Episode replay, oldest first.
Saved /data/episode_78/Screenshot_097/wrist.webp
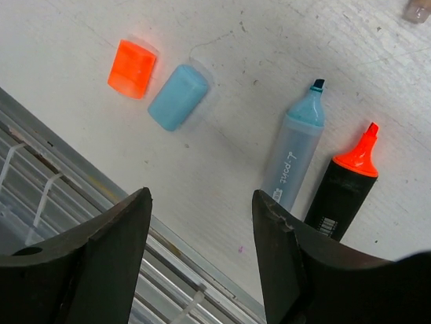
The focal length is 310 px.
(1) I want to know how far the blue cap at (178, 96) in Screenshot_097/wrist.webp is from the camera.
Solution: ~192 mm
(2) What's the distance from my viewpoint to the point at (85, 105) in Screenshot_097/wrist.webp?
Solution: ~237 mm
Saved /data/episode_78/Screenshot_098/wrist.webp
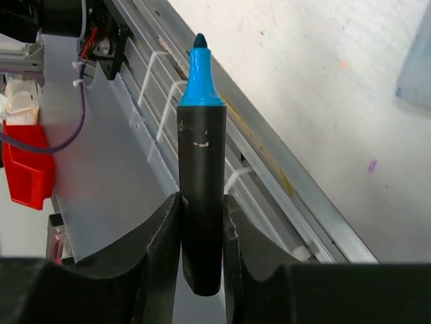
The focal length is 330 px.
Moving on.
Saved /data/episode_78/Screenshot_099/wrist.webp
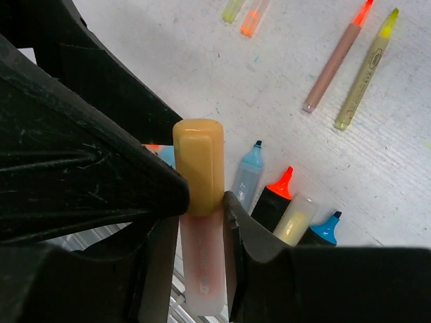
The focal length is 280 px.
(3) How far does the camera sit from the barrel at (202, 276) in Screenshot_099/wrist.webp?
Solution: ~156 mm
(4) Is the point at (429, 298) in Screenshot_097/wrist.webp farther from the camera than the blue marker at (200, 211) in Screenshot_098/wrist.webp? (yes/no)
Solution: No
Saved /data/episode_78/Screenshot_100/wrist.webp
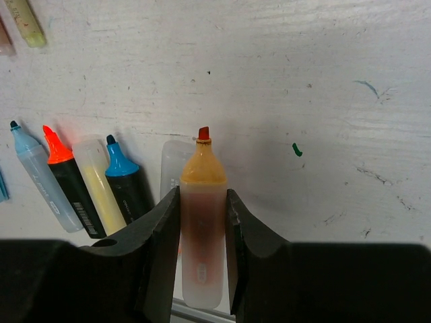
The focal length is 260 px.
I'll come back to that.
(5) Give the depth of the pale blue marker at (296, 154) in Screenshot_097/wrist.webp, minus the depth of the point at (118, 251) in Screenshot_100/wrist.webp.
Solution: 122 mm
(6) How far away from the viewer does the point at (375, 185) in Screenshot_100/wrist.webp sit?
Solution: ~139 mm
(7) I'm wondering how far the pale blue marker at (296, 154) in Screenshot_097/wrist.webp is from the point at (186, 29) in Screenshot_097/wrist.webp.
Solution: ~104 mm
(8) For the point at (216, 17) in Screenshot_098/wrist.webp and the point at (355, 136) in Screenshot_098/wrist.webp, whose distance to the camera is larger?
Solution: The point at (216, 17) in Screenshot_098/wrist.webp
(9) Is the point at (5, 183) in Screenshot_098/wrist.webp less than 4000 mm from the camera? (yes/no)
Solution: Yes
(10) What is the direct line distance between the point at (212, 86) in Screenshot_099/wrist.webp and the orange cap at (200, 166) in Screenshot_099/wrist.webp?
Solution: ~185 mm
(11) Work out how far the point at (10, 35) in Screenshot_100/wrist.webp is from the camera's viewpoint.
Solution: ~181 mm
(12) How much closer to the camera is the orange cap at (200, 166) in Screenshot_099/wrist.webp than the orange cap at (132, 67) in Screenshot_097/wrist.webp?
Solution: 78 mm
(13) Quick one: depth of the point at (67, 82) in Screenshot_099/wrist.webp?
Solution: ~144 mm
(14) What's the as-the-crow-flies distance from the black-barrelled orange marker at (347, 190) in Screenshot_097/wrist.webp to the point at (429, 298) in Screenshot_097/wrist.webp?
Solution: ~155 mm
